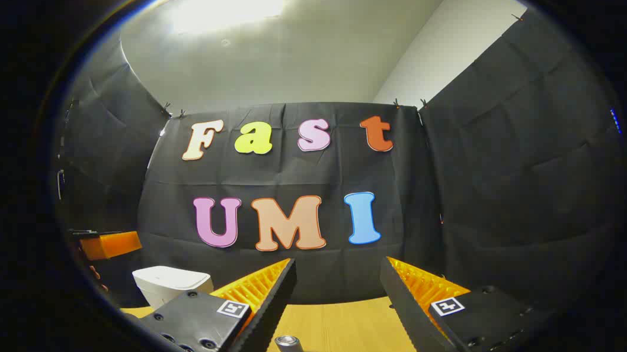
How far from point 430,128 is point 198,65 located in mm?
2605

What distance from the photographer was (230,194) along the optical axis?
95.4cm

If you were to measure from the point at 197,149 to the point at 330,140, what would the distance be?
2.708 ft

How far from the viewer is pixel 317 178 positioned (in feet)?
3.339

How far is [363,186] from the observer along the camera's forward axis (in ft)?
3.282

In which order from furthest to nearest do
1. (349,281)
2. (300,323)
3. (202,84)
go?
(202,84), (349,281), (300,323)

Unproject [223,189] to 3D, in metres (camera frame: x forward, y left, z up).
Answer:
(0.963, 0.484, -0.069)

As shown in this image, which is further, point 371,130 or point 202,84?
point 202,84

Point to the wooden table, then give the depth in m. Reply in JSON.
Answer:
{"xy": [345, 325], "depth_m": 0.543}

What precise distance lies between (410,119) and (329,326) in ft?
4.822

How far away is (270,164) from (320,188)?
30.7 cm

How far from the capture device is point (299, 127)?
1.166 metres

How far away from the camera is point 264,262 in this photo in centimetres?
82.1

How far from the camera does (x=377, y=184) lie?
100.6cm

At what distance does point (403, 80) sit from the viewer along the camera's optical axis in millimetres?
1786

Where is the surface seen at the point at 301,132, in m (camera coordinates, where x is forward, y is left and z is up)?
(1.150, 0.075, 0.297)

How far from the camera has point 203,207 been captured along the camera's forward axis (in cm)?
90.8

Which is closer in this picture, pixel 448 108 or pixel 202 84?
pixel 448 108
